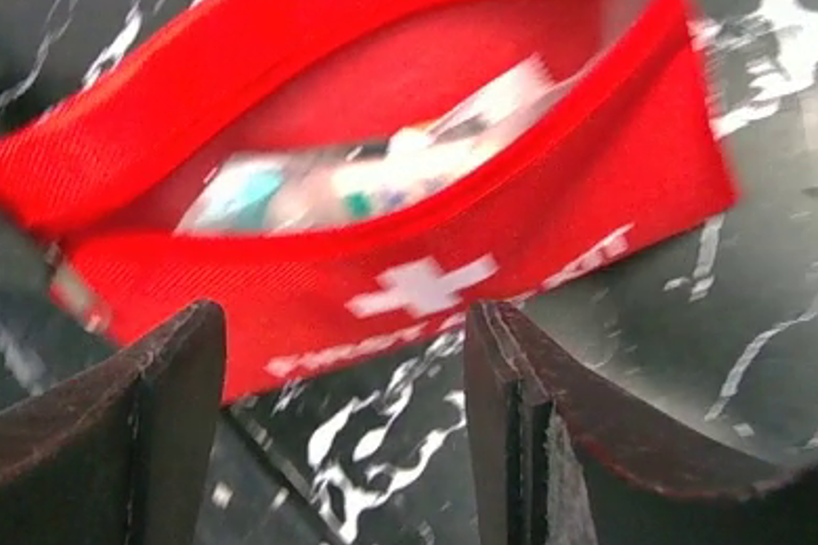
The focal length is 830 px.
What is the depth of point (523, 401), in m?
0.094
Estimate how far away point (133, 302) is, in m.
0.214
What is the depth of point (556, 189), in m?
0.209
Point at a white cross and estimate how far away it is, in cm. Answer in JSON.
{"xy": [416, 286], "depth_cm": 21.2}
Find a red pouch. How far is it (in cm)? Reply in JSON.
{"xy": [407, 1], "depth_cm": 20.4}
